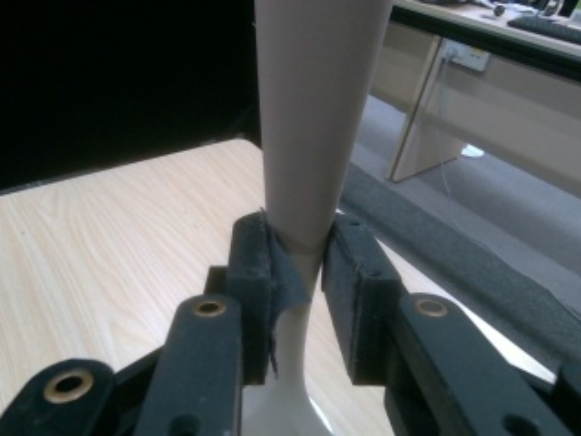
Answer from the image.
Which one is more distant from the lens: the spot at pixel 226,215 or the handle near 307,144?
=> spot at pixel 226,215
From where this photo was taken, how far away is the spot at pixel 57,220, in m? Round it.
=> 0.50
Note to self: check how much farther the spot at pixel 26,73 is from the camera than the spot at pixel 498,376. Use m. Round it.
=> 0.48
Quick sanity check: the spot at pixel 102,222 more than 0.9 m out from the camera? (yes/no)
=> No.
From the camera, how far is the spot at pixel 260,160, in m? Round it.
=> 0.70
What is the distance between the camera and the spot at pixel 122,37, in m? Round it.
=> 0.59
